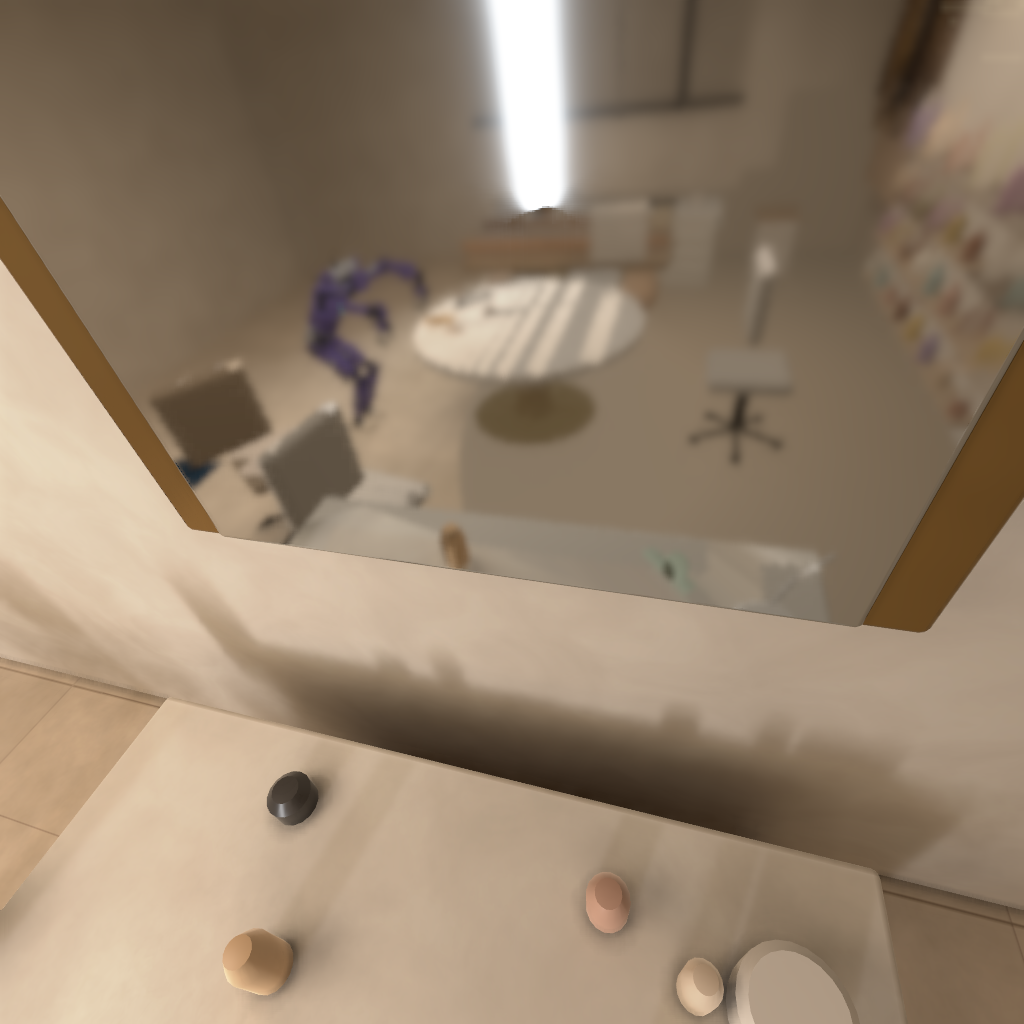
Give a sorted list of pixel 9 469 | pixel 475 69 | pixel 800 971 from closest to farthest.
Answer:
pixel 475 69 < pixel 800 971 < pixel 9 469

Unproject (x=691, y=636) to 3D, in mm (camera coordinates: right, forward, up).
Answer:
(435, 1293, -302)

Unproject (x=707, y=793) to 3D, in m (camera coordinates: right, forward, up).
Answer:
(0.676, 1.844, -0.973)

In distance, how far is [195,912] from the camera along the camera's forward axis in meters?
1.327

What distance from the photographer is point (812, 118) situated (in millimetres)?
494

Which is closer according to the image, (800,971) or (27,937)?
(800,971)

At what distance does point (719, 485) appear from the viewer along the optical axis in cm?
79.3

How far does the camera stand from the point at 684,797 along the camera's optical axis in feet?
6.281

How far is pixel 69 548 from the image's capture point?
73.63 inches

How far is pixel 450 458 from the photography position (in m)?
0.898

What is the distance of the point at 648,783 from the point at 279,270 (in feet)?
6.357

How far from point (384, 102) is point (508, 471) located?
503 millimetres

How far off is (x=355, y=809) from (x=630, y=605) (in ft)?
3.119

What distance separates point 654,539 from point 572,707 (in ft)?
3.194

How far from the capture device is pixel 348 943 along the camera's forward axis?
49.23 inches

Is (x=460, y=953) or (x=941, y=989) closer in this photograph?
(x=460, y=953)

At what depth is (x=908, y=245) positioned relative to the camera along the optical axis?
0.539m

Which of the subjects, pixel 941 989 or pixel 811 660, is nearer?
pixel 811 660

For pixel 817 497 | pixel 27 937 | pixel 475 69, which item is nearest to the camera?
pixel 475 69

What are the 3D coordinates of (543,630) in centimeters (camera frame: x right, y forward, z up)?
(8.5, 144.2, -32.0)

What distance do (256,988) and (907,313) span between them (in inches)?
65.93

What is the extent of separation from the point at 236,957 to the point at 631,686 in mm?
1084

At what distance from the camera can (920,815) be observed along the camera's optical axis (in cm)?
157.1
